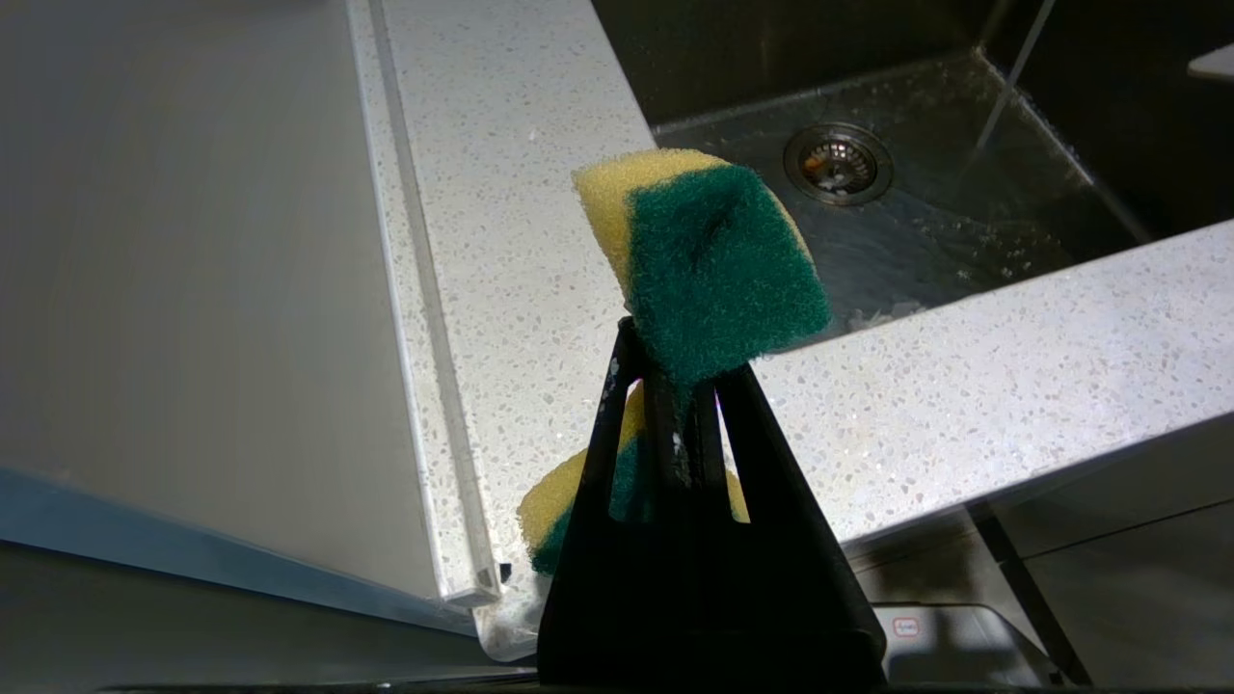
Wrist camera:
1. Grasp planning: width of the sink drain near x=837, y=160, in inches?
Roughly 4.7 inches
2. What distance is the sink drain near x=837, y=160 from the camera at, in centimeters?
Roughly 69.6 centimeters
